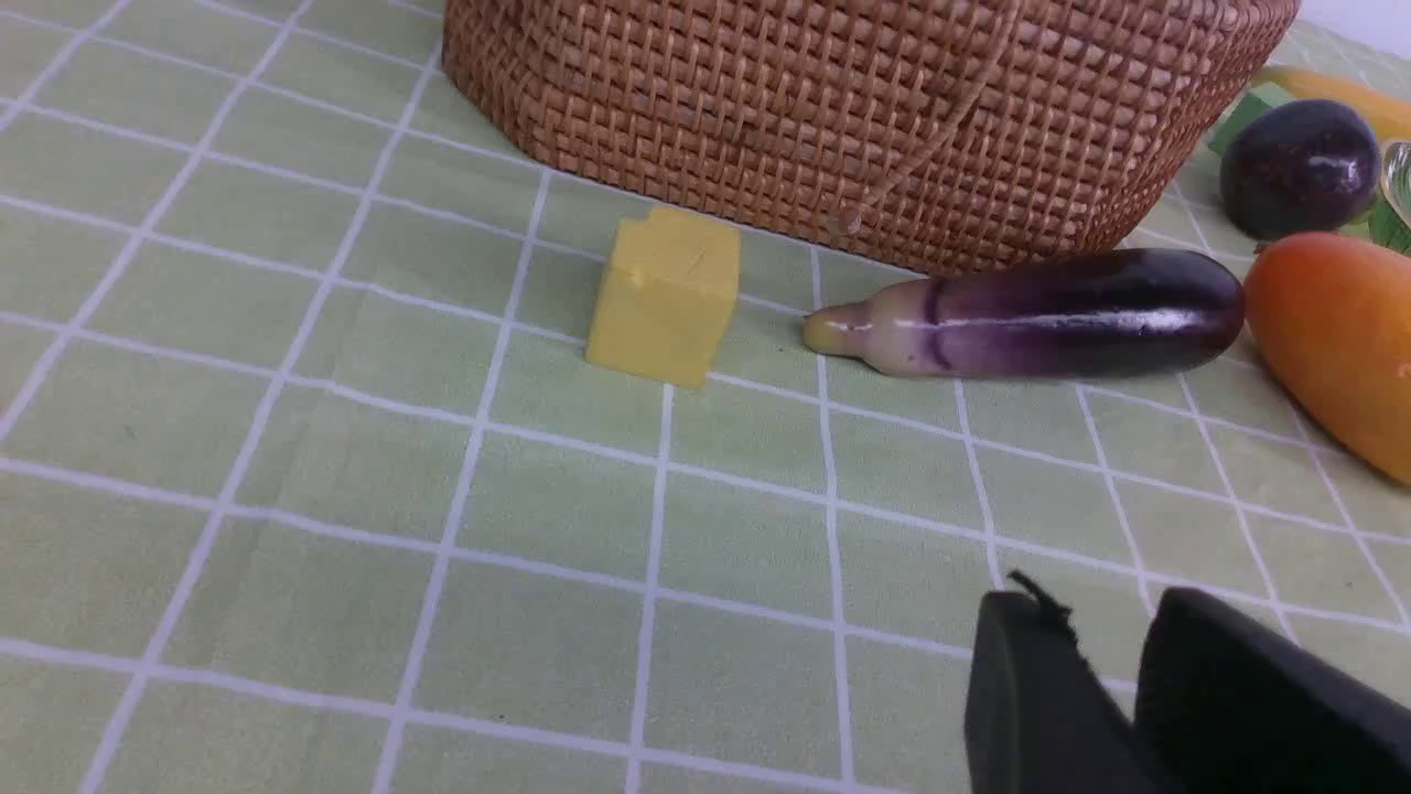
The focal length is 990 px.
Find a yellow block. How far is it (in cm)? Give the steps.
Pixel: (665, 297)
Edges: (647, 377), (689, 210)
Size in the image = sqrt((689 - 647)**2 + (377 - 210)**2) = 172 px
True size ~ 4.8 cm
Distance from the camera = focal length * true size / size in the image = 990 * 4.8 / 172 = 27.6 cm
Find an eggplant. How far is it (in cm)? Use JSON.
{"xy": [1047, 314], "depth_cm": 30.4}
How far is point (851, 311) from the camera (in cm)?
30.9
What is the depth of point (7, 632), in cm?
17.7
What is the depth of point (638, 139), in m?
0.317
